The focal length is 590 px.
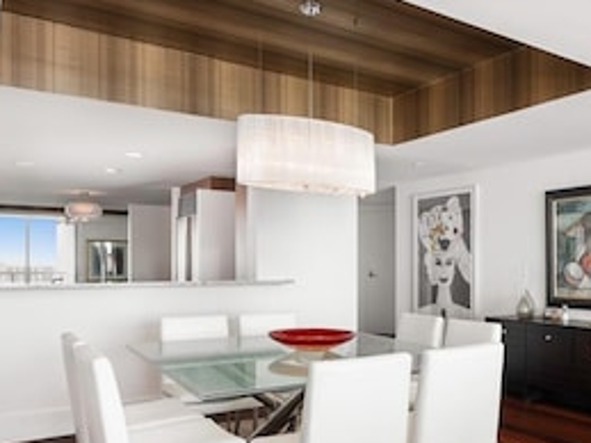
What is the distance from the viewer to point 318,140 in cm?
306

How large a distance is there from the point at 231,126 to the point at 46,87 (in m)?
1.23

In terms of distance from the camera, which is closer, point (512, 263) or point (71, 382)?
point (71, 382)

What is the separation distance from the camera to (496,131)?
14.3 feet

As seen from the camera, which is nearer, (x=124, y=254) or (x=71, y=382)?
(x=71, y=382)

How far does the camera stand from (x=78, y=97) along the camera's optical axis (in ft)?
12.7

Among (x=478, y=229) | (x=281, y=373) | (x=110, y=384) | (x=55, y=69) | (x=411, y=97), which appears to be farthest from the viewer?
(x=478, y=229)

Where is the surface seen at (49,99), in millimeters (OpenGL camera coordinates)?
(-1468, 728, -3957)

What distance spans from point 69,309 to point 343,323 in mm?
2344

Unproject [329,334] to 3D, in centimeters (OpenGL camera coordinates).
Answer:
(21, -65, -329)

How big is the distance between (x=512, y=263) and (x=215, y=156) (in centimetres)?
304

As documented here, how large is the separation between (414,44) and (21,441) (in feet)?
11.9

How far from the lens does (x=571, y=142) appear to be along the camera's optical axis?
4.64 metres

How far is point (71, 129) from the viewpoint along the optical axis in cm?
477

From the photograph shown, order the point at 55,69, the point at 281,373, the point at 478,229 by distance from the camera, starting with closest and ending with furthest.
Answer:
1. the point at 281,373
2. the point at 55,69
3. the point at 478,229

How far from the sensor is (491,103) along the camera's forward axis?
4015 mm

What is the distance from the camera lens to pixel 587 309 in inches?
186

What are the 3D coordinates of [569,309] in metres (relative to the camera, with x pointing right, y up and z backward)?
(2.45, -0.79, -4.88)

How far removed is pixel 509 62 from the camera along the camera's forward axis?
3.91 m

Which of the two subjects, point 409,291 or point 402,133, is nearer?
point 402,133

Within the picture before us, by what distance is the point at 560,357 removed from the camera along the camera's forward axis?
4466 mm

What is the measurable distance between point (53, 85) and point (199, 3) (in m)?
1.07

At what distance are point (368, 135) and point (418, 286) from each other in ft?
12.9
